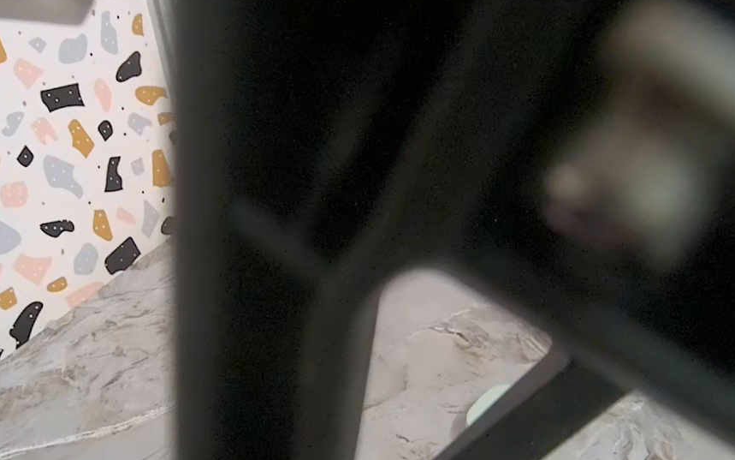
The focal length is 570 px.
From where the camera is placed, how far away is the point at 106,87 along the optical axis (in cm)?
68.8

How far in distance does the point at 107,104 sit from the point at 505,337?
523 millimetres

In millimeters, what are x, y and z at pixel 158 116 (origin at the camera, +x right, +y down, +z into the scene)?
(-283, -138, 772)

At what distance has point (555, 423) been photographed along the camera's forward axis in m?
0.10

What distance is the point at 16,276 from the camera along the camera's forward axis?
594 millimetres

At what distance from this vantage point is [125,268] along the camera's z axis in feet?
2.41

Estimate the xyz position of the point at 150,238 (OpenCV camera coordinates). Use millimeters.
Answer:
(-300, 14, 770)

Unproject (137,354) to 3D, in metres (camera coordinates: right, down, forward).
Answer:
(-0.229, 0.116, 0.545)

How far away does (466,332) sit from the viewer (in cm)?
53.4

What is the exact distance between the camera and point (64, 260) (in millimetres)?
649

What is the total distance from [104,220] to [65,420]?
0.29m

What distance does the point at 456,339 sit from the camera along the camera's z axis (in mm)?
528

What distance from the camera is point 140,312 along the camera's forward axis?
0.61 meters

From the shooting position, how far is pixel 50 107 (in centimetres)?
62.1
